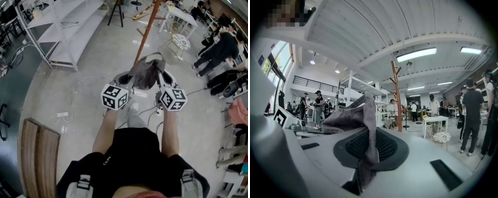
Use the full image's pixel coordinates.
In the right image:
What's the depth of the spot at pixel [360, 45] in this frame? Answer: The spot at pixel [360, 45] sits about 4.4 feet away.
If I drew a straight line from the spot at pixel [360, 45] to the spot at pixel [400, 79], how long would it be? Answer: Estimated: 8.3 feet.
Say the depth of the spot at pixel [355, 68]. Answer: 6.9 feet.
Any idea how far the spot at pixel [355, 68] is from the spot at pixel [378, 70]? Answer: 3.5 feet
Quick one: depth of the spot at pixel [400, 79]? Answer: Estimated at 9.9 feet.
4.4 feet — is the spot at pixel [396, 74] closer than that to the camera? Write 1 for yes and 0 for no. Answer: 1
